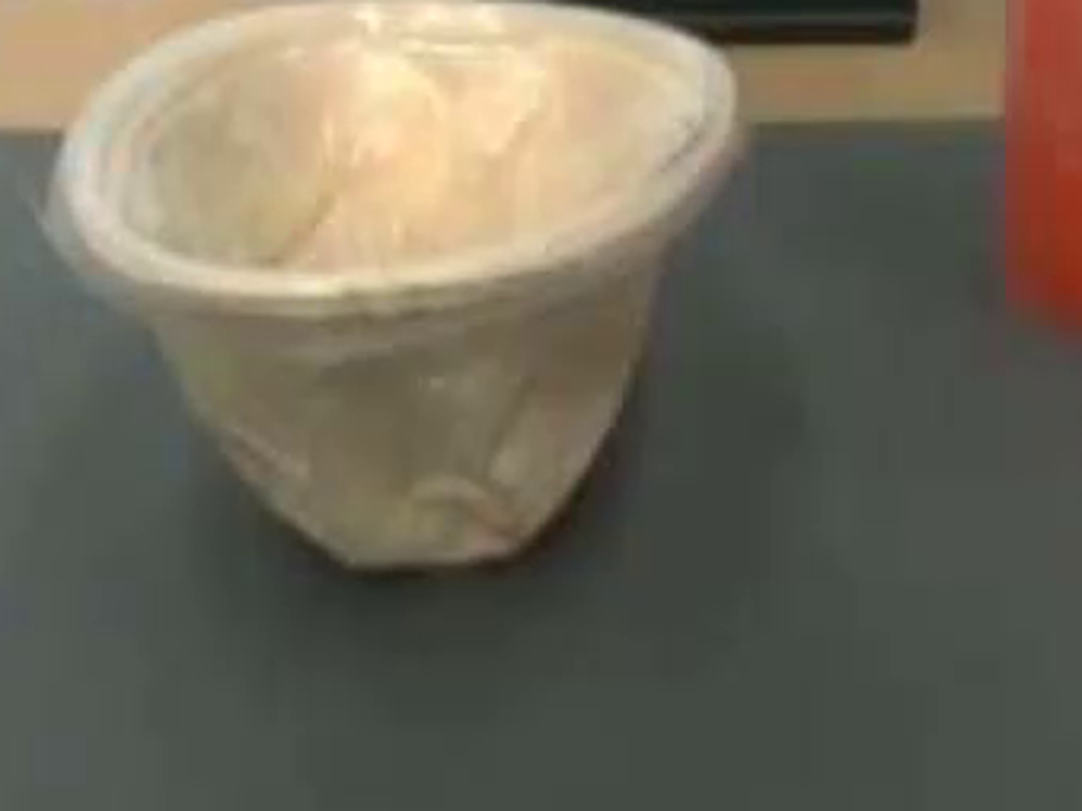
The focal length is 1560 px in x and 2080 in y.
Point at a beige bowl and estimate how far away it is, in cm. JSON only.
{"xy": [442, 375], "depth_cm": 28.9}
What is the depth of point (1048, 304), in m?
0.424
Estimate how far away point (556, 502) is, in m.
0.333
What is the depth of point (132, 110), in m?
0.359
